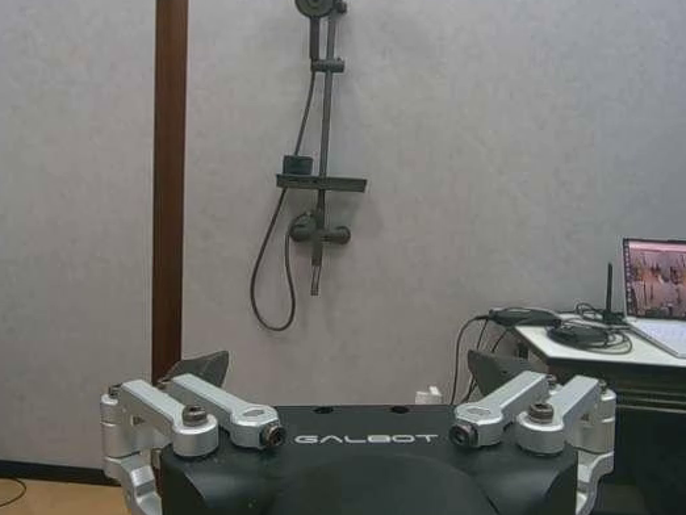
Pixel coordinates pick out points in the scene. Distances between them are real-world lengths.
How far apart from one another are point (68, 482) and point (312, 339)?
97.8 centimetres

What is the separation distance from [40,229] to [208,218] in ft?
1.817

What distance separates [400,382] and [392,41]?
42.03 inches

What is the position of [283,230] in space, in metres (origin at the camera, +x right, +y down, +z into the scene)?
(-0.188, -0.086, 1.491)

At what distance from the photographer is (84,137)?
143.3cm

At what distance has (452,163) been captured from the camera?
147.2cm

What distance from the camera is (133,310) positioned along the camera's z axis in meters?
1.516

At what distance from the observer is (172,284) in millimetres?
791

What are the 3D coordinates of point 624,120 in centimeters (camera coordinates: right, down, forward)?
(84.8, -41.6, 146.2)

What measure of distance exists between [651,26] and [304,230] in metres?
1.195

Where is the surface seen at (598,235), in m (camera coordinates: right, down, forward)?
(0.784, -0.069, 1.510)

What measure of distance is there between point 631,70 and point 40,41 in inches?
71.37

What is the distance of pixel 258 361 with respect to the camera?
155.3cm

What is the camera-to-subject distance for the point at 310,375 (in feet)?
5.125

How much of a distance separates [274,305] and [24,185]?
2.924 feet

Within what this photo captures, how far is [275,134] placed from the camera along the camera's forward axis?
57.07 inches

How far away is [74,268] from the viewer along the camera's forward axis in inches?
58.68

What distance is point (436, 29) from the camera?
1.414 m
